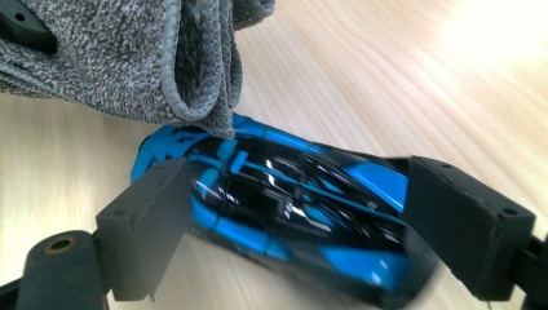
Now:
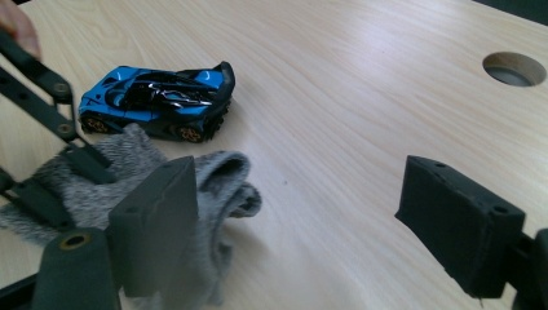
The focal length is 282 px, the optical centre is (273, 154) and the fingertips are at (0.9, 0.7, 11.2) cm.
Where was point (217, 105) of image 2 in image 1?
[414, 279]
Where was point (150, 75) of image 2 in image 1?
[272, 150]
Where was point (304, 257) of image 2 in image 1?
out of view
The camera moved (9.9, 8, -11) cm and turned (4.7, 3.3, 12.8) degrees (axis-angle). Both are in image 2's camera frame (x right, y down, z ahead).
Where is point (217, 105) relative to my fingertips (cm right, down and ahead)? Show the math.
Match in image 1: (414, 279)
Lens distortion: small
With the camera's turn undone = (414, 279) rotated by (-4.7, -3.3, -12.8) degrees = (425, 270)
Parallax in x = 425 − 217 = 208 px
Pixels from centre = 425 − 273 = 152 px
Depth = (focal length × move right − pixels from centre × move ahead) ÷ parallax = (282 × 9.9 − 152 × (-11)) ÷ 208 = (2791.8 − (-1672)) ÷ 208 = 4463.8 ÷ 208 = 21.5 cm
Right of the camera = (x − centre x) × depth ÷ focal length = (217 − 273) × 21.5 ÷ 282 = -4.3 cm
Down from the camera = (y − centre y) × depth ÷ focal length = (105 − 154) × 21.5 ÷ 282 = -3.7 cm
From the fingertips = (right, down, depth) − fingertips = (-4.3, -3.7, 21.5) − (0.9, 0.7, 11.2) = (-5.2, -4.4, 10.3) cm
Between the fingers? no
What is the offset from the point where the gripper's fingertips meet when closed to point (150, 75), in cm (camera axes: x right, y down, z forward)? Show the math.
Match in image 1: (272, 150)
Lens distortion: small
With the camera's turn undone = (272, 150) rotated by (-4.7, -3.3, -12.8) degrees = (258, 175)
Parallax in x = 258 − 150 = 108 px
Pixels from centre = 258 − 273 = -15 px
Depth = (focal length × move right − pixels from centre × move ahead) ÷ parallax = (282 × 9.9 − (-15) × (-11)) ÷ 108 = (2791.8 − 165) ÷ 108 = 2626.8 ÷ 108 = 24.3 cm
Right of the camera = (x − centre x) × depth ÷ focal length = (150 − 273) × 24.3 ÷ 282 = -10.6 cm
Down from the camera = (y − centre y) × depth ÷ focal length = (75 − 154) × 24.3 ÷ 282 = -6.8 cm
From the fingertips = (right, down, depth) − fingertips = (-10.6, -6.8, 24.3) − (0.9, 0.7, 11.2) = (-11.5, -7.5, 13.1) cm
Between the fingers? no
